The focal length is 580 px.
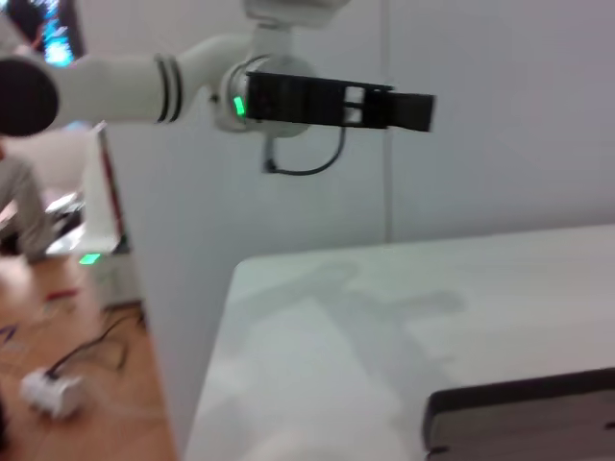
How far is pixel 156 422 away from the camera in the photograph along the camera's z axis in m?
1.596

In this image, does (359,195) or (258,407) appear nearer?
(258,407)

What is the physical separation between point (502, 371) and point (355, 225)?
1.146 ft

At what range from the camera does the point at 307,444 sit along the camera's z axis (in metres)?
0.486

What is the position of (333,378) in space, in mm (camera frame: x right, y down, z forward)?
(19, 142, 562)

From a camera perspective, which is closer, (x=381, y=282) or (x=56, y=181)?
(x=381, y=282)

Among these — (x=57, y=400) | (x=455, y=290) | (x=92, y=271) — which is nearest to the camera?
(x=455, y=290)

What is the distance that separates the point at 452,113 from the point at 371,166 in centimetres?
12.9

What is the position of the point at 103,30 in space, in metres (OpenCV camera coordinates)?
(-0.271, -0.260, 0.757)

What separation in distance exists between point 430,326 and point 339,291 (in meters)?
0.134

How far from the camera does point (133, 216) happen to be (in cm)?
85.6

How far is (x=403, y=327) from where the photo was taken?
2.084 feet

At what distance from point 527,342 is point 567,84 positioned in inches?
14.37

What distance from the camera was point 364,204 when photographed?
0.838 meters

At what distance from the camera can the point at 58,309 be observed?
2327 mm

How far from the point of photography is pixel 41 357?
6.616 ft

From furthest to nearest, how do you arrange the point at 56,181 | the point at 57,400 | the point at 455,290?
the point at 56,181 → the point at 57,400 → the point at 455,290

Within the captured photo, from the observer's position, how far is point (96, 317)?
224.1cm

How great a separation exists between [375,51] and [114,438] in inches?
49.95

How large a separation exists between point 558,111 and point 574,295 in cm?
25.4

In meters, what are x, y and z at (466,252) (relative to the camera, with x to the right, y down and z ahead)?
(0.210, 0.028, 0.802)

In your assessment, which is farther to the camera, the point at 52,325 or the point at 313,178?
the point at 52,325

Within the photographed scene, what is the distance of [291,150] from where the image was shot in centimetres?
81.6
